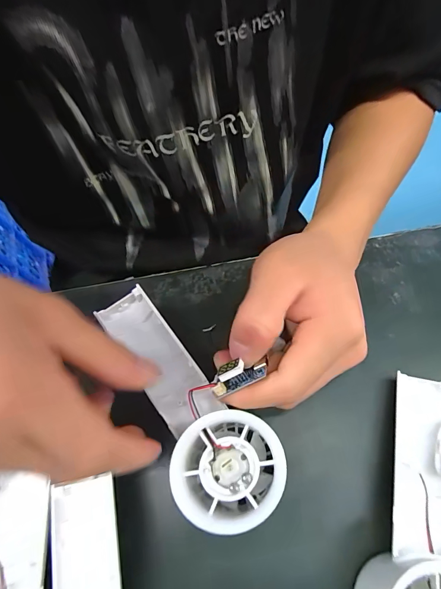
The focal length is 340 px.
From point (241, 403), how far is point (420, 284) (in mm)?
174

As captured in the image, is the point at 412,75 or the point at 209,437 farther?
the point at 412,75

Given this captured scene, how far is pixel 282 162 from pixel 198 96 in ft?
0.25

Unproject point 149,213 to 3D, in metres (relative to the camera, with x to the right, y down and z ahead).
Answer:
(-0.061, -0.068, 0.330)

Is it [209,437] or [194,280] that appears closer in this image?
[209,437]

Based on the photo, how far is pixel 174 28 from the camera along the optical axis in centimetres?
20.4

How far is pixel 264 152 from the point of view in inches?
10.67

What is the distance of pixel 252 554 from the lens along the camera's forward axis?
8.58 inches

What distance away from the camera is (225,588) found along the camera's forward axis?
0.21 metres

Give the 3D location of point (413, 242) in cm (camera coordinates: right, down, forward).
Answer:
(15.0, -3.9, 26.1)

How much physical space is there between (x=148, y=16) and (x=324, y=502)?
0.30 meters

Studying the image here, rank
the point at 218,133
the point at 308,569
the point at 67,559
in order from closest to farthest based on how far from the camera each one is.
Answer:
the point at 67,559 < the point at 308,569 < the point at 218,133

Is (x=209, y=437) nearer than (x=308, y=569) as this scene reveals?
Yes

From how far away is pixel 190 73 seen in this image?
0.22 m

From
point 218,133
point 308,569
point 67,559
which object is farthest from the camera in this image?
point 218,133

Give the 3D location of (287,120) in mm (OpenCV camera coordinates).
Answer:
(47, -114, 250)

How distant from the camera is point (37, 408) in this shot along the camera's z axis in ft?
0.43

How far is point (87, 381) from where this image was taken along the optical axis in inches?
5.77

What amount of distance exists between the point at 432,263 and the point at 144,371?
224 mm

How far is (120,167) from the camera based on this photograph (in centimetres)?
29.4

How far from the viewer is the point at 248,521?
14.7 cm

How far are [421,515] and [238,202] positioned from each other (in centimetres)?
25.7

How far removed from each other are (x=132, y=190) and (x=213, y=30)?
0.450 feet
